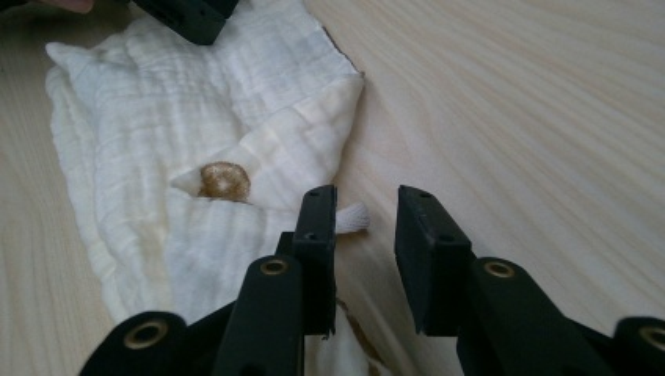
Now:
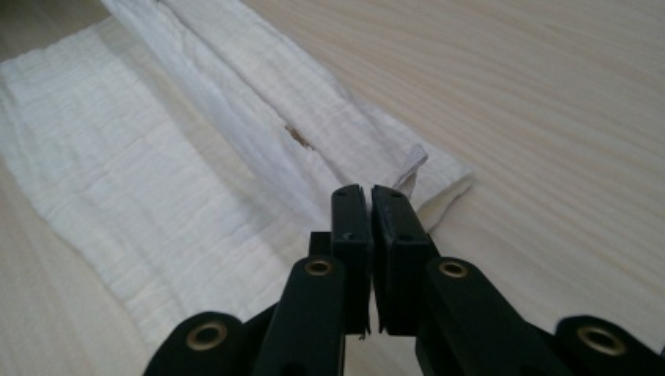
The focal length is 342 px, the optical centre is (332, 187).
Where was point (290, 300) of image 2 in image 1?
on the gripper
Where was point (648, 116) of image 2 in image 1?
out of view
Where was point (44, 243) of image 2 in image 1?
[103, 316]
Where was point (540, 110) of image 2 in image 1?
out of view
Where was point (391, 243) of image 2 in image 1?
on the gripper
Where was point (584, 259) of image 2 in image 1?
out of view
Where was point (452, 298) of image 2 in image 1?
on the gripper
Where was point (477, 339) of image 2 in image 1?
on the gripper
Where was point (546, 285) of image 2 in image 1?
out of view
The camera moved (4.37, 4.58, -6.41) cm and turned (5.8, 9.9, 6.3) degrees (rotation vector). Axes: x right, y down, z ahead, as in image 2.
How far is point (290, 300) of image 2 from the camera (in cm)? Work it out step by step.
Match in image 1: it moves with the camera, so can't triangulate
Depth by eye ≈ 6.1 cm
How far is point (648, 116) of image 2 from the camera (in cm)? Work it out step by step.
Match in image 1: out of view, so can't triangulate
Depth by eye ≈ 19.1 cm
